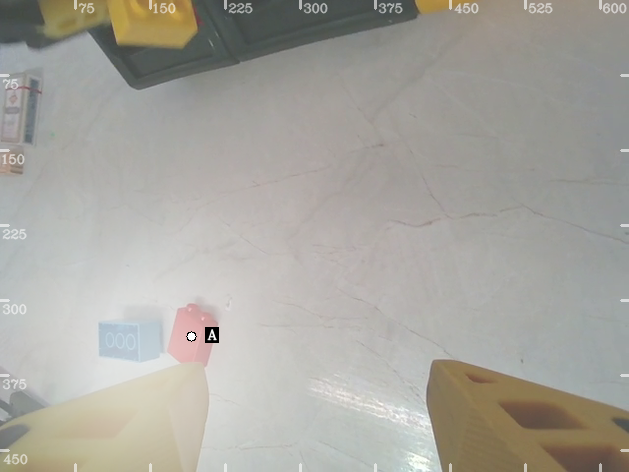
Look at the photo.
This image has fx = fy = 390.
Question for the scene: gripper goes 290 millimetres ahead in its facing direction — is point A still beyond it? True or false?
false
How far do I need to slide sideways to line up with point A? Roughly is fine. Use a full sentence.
Taken left-right from the claw, point A is located 91 millimetres left.
